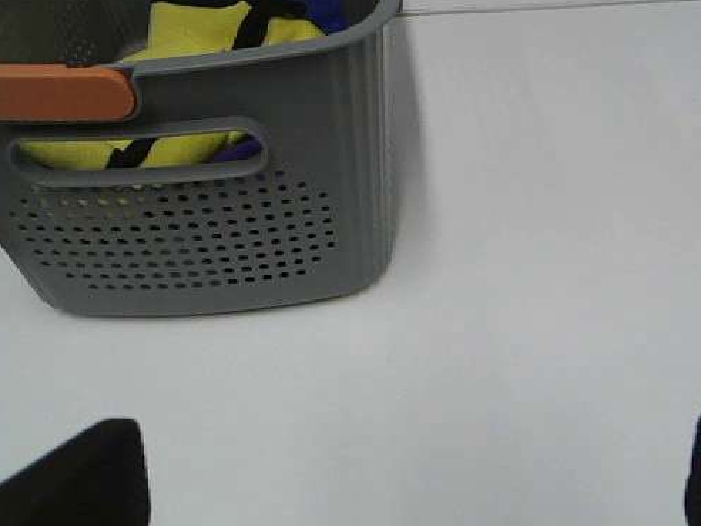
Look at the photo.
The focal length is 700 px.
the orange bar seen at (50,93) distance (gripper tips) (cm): 24.8
